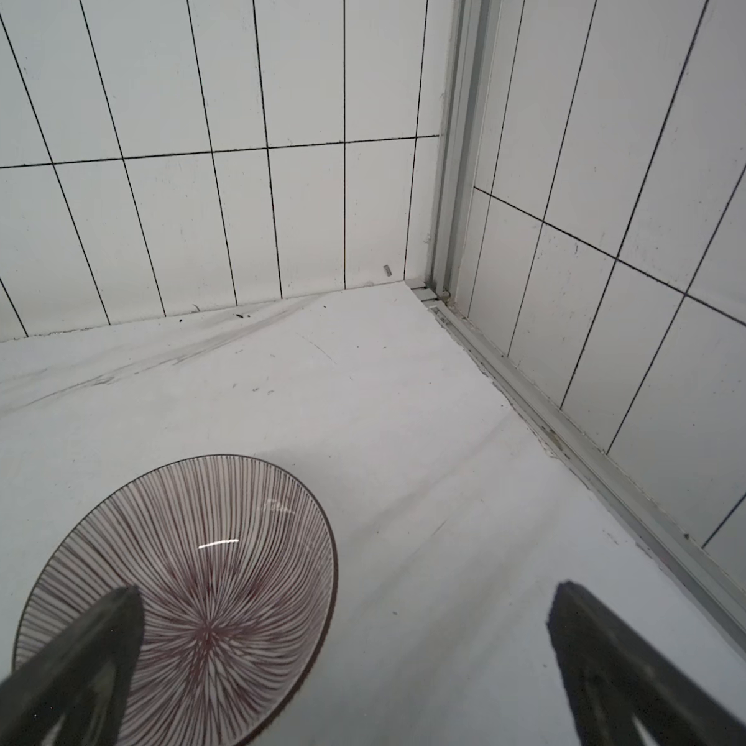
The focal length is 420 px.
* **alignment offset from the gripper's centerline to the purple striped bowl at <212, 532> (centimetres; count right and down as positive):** (-7, 7)
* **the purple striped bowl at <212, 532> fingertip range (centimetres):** 13
